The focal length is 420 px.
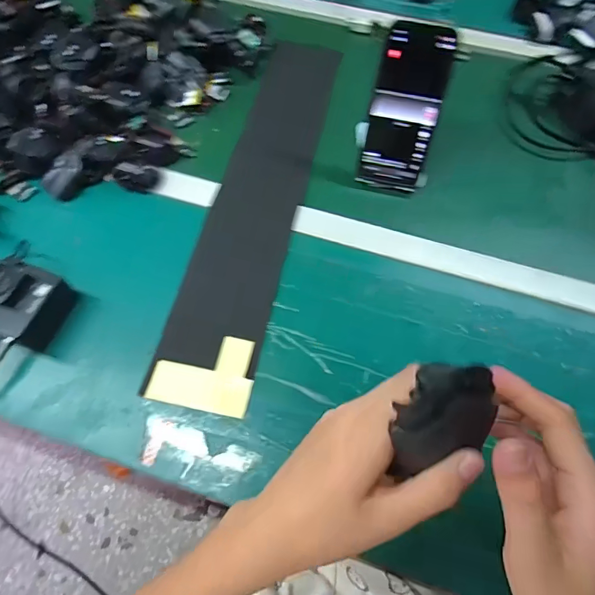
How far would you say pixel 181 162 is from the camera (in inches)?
22.37

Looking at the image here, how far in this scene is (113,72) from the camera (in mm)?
585

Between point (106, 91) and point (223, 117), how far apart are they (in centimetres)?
15.6

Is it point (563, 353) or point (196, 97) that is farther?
point (196, 97)

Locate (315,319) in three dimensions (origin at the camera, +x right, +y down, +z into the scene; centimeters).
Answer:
(2.0, 2.5, 46.8)

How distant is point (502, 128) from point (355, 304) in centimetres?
32.0

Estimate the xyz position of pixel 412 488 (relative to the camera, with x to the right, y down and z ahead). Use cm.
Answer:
(5.4, 8.9, 19.8)

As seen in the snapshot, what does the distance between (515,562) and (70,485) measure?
112.1 cm

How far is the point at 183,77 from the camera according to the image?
602mm

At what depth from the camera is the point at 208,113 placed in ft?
1.978

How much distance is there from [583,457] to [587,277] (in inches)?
17.58

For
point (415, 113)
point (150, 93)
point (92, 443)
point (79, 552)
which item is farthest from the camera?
point (79, 552)

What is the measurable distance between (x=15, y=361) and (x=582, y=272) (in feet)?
2.267

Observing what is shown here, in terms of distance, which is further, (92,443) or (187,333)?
(187,333)

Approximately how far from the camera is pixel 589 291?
47.9 centimetres

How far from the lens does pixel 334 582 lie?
49.1 centimetres

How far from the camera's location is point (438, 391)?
181 mm

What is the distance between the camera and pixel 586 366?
0.433 metres

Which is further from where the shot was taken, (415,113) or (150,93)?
(150,93)

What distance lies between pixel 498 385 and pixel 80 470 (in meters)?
1.111

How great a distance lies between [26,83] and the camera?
1.839 feet

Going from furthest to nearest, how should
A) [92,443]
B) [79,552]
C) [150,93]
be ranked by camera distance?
[79,552] > [150,93] > [92,443]

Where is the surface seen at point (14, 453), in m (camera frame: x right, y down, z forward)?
(-0.711, 0.392, 1.062)
